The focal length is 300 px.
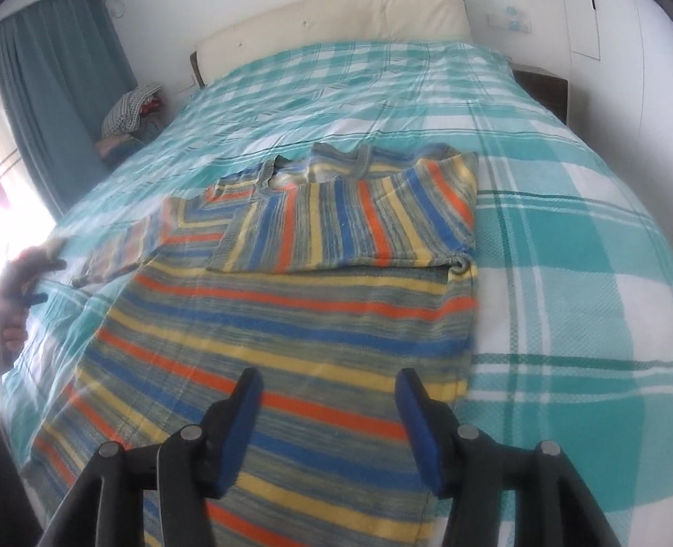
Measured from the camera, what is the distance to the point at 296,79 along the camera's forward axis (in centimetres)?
112.6

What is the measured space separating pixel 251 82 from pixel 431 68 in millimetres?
908

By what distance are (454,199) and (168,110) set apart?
2.59m

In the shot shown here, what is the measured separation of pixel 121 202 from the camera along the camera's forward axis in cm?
60.5

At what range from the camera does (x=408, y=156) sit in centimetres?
32.7

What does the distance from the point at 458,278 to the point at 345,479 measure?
14.3 cm

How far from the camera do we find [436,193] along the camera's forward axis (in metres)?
0.26

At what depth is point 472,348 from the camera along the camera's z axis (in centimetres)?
15.8

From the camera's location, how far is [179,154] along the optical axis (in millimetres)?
732

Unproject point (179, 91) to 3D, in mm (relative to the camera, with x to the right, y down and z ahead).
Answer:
(-1203, -1474, 1753)

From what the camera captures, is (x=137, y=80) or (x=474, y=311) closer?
(x=474, y=311)

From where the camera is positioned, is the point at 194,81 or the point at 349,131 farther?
the point at 194,81

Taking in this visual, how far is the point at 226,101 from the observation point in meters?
1.26

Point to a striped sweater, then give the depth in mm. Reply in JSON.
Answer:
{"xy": [285, 333], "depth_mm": 198}

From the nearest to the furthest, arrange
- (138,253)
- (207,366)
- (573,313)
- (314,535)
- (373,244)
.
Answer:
(314,535)
(573,313)
(207,366)
(373,244)
(138,253)

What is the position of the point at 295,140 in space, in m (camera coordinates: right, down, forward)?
(-0.069, -0.230, 0.468)

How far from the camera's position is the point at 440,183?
26.5cm

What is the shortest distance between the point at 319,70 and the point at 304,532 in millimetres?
1458
